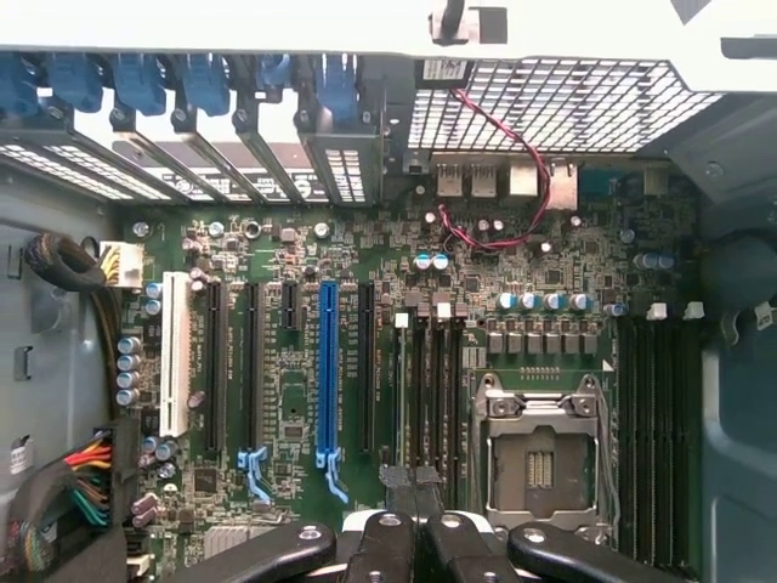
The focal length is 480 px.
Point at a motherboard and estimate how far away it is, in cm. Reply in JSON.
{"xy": [313, 346], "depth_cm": 26.4}
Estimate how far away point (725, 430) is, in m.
0.25
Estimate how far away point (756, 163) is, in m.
0.18
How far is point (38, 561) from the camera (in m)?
0.19
